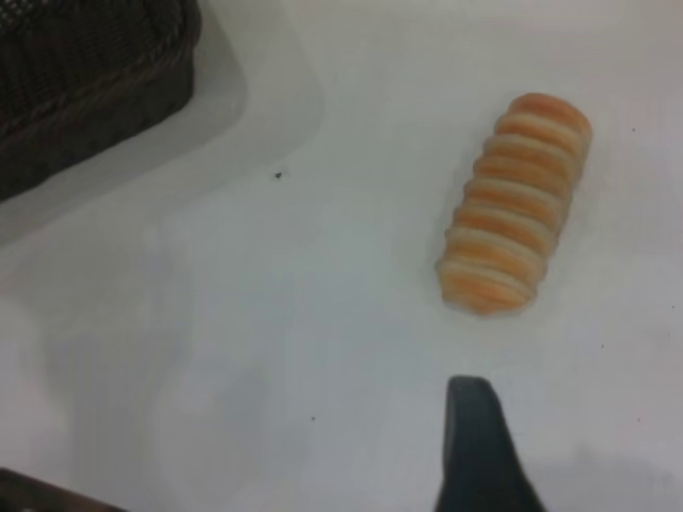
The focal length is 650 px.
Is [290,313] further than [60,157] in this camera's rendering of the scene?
No

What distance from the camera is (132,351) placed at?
445mm

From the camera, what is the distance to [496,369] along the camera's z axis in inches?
15.61

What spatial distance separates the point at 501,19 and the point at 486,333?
8.99 inches

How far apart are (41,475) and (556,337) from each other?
13.51 inches

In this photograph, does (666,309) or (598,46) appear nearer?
(666,309)

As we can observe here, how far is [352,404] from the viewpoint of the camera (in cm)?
40.6

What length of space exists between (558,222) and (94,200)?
32.9 cm

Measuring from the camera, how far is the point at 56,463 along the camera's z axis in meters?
0.432

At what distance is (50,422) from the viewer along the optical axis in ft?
1.448

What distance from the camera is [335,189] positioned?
453mm

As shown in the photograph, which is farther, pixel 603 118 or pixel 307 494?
pixel 603 118

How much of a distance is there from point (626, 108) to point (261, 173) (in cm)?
25.0

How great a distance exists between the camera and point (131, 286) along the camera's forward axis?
1.510ft

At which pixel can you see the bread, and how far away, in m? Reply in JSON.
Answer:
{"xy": [517, 204], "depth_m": 0.378}

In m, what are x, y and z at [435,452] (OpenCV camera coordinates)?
(0.060, 0.114, 0.389)

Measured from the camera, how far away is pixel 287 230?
17.74 inches

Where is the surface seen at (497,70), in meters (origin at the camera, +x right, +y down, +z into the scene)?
(0.113, -0.133, 0.456)
